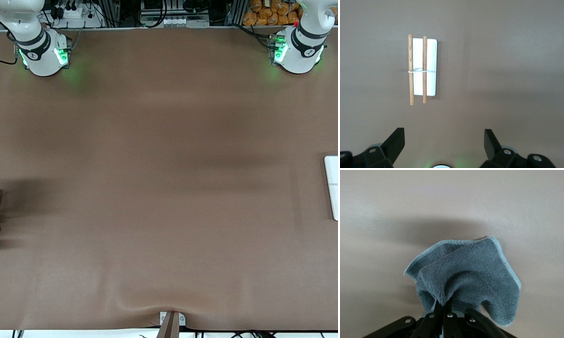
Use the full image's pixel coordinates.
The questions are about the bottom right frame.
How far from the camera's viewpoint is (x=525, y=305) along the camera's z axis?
0.180 metres

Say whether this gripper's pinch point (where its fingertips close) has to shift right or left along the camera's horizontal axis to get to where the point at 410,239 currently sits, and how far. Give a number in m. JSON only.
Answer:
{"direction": "left", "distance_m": 0.045}

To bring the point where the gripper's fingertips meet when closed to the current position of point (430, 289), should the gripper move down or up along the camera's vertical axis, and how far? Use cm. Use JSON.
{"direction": "up", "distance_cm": 2.5}

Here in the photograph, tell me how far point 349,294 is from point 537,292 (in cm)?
27.0

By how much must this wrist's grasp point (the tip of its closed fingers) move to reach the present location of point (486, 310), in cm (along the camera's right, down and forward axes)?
(5.6, 1.4, 1.5)

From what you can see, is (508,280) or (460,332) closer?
(460,332)

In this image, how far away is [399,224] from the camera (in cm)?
17.8

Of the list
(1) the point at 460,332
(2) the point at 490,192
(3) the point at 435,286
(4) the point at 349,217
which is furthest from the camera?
(4) the point at 349,217

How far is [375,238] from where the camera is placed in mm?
184

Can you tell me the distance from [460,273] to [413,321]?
0.071m

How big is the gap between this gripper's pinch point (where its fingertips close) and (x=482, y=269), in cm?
6.3

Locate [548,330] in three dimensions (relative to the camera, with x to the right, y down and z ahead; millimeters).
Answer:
(130, 104, 184)

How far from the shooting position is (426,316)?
11.8 cm

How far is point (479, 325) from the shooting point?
0.102 m

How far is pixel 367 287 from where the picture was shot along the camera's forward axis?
0.198m

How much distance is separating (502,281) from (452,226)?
0.093 m

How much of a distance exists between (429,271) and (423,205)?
8.5cm

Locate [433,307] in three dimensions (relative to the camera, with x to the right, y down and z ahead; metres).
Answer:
(-0.020, 0.056, 0.144)

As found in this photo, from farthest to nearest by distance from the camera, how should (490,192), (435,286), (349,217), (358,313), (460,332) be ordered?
(358,313), (349,217), (490,192), (435,286), (460,332)

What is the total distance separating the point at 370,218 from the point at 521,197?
0.634 ft

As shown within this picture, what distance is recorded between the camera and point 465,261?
0.517ft

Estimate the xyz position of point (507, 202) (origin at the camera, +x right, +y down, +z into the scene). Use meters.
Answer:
(0.065, -0.063, 0.161)

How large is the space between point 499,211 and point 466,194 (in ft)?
0.144

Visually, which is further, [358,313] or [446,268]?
[358,313]

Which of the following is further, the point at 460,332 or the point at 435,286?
the point at 435,286

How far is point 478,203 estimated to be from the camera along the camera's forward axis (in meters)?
0.164

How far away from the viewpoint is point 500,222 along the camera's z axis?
16.5 cm
